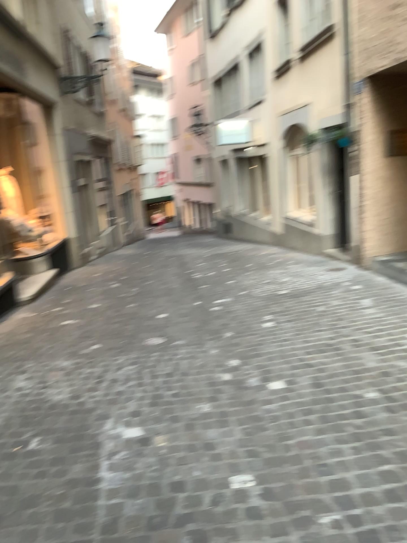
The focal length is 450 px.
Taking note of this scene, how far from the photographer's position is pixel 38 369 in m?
3.74

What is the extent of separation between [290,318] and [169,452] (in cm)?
245

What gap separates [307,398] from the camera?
2959mm

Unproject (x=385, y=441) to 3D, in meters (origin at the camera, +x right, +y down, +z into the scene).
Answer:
(0.98, 0.92, 2.44)

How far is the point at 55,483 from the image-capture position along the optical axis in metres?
2.25

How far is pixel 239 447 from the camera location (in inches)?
97.5

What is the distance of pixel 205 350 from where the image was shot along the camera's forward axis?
13.1 ft

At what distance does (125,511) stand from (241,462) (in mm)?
636

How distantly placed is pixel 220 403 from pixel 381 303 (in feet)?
8.39

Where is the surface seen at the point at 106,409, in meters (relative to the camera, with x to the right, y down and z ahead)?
(-0.65, 0.92, 2.99)

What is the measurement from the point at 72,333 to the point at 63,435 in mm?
2031

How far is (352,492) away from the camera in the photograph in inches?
82.4

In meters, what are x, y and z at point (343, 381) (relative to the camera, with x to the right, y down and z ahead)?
(0.96, 0.78, 3.14)

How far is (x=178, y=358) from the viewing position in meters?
3.84

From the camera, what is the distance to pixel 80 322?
4984 millimetres

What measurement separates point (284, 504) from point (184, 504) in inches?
17.7

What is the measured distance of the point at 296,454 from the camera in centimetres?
239
